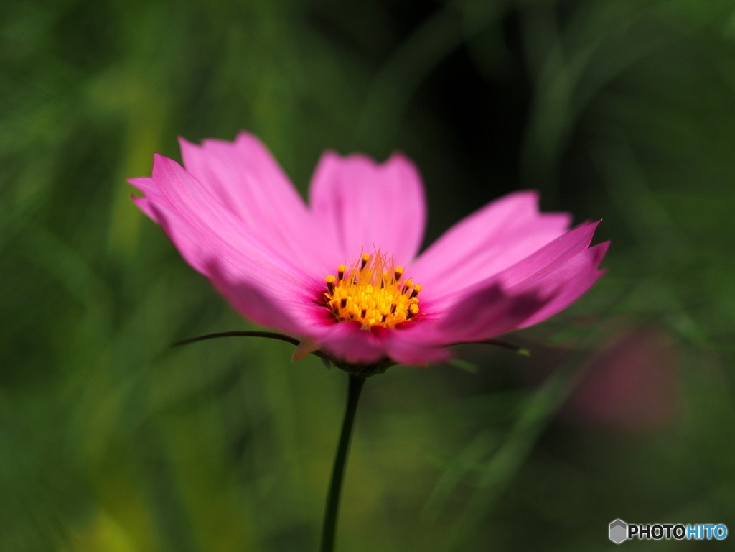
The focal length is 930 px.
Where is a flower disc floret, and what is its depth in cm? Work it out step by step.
Location: (372, 293)
Edges: (327, 287), (418, 299)
Size in pixels = √((418 - 327)² + (299 - 287)²) = 92 px
Physical size ≈ 1.4 cm
Depth = focal length · physical size / size in pixels = 930 · 1.4 / 92 = 14.2 cm
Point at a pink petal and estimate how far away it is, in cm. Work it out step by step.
Location: (516, 293)
Edges: (408, 340), (609, 243)
Size in pixels = √((609 - 408)² + (340 - 243)²) = 223 px
Physical size ≈ 2.9 cm
Depth = focal length · physical size / size in pixels = 930 · 2.9 / 223 = 12.1 cm
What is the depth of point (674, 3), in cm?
21.1
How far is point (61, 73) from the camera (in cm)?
19.5
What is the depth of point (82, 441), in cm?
18.7
